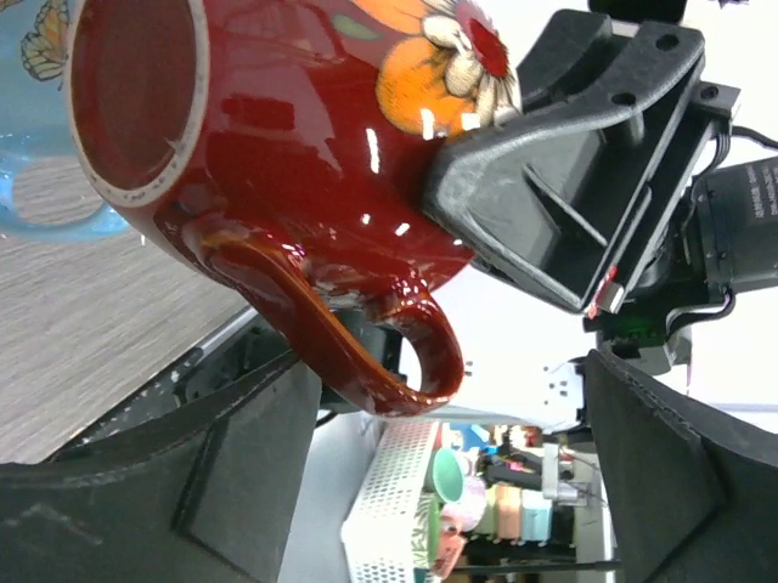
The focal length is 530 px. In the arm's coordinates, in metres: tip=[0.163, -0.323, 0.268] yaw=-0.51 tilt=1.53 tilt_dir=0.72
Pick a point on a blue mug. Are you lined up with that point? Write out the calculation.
Blue mug: pixel (7, 126)
Spot straight below the gripper: left of the picture
Gap right in the picture ≈ 0.012 m
Gap up in the picture ≈ 0.111 m
Picture right, in the arm's axes = (cos(yaw), sin(yaw)) = (cos(-0.51), sin(-0.51)) = (0.873, -0.488)
Picture up, in the arm's axes = (-sin(yaw), cos(yaw)) = (0.488, 0.873)
Move = gap right × picture right + gap up × picture up = 0.012 × (0.873, -0.488) + 0.111 × (0.488, 0.873) = (0.065, 0.091) m
Goal = tip + move = (0.163, -0.323) + (0.065, 0.091) = (0.228, -0.232) m
Distance to move = √(0.065² + 0.091²) = 0.112 m
Lined up (within 0.02 m)? 0.112 ≥ 0.02, so no
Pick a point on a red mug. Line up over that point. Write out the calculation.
Red mug: pixel (269, 112)
Spot straight below the gripper: left of the picture
Gap right in the picture ≈ -0.069 m, ignoring height (the point only appears right of the landing spot because of the viewpoint)
Gap up in the picture ≈ 0.033 m
Picture right, in the arm's axes = (cos(yaw), sin(yaw)) = (cos(-0.51), sin(-0.51)) = (0.873, -0.488)
Picture up, in the arm's axes = (-sin(yaw), cos(yaw)) = (0.488, 0.873)
Move = gap right × picture right + gap up × picture up = -0.069 × (0.873, -0.488) + 0.033 × (0.488, 0.873) = (-0.044, 0.062) m
Goal = tip + move = (0.163, -0.323) + (-0.044, 0.062) = (0.119, -0.261) m
Distance to move = √((-0.044)² + 0.062²) = 0.076 m
Lined up to begin with (within 0.02 m)? 0.076 ≥ 0.02, so no
